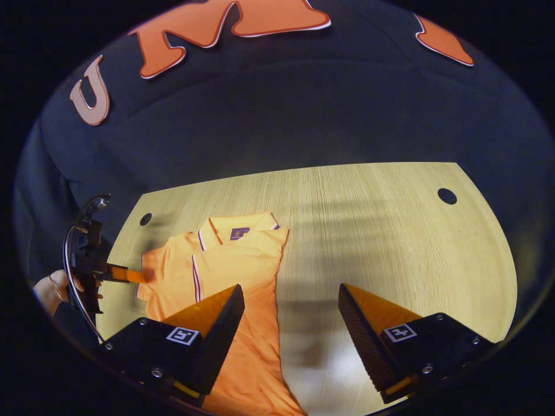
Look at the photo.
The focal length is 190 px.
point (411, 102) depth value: 9.7 in.
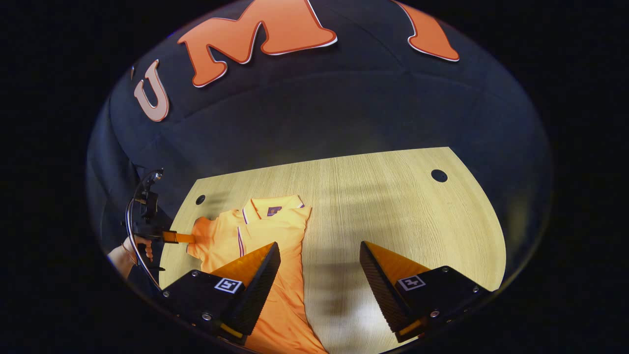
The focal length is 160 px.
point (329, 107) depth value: 13.9 in.
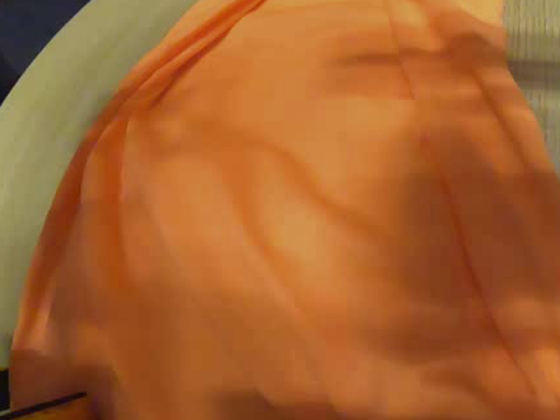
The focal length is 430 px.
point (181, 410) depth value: 6.7 in.
